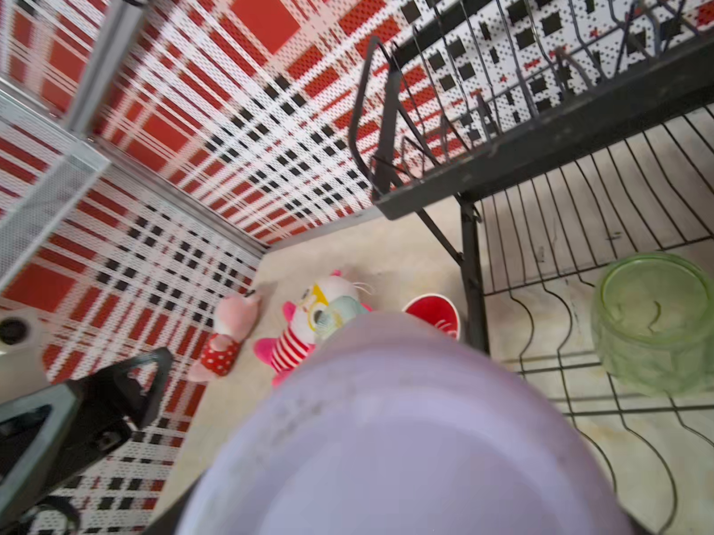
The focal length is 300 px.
> Report the depth value at the green tumbler at (656, 324).
It's about 17.3cm away.
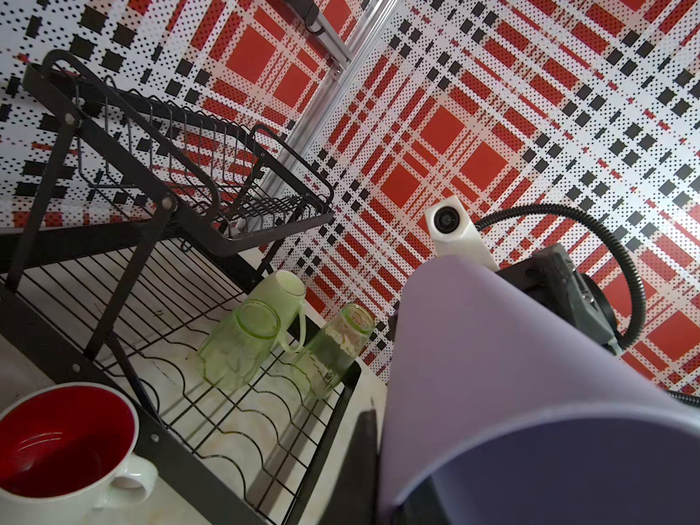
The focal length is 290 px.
> Report the depth value at the white red-lined mug at (47, 449).
It's about 28.1cm away.
